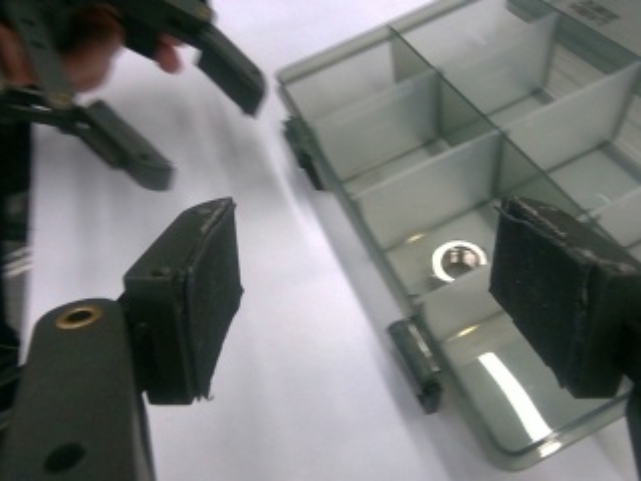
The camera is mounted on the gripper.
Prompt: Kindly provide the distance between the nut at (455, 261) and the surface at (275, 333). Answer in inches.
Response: Straight line: 3.3 inches.

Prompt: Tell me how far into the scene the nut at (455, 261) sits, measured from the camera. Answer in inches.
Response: Roughly 7.2 inches from the viewpoint.

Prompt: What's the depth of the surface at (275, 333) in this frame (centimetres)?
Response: It's 18.7 centimetres away.

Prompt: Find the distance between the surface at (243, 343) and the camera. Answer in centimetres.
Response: Around 18.8 centimetres.

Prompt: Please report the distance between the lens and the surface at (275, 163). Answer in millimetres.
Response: 247 millimetres from the camera.

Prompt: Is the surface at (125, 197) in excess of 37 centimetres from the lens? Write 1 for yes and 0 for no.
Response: 0

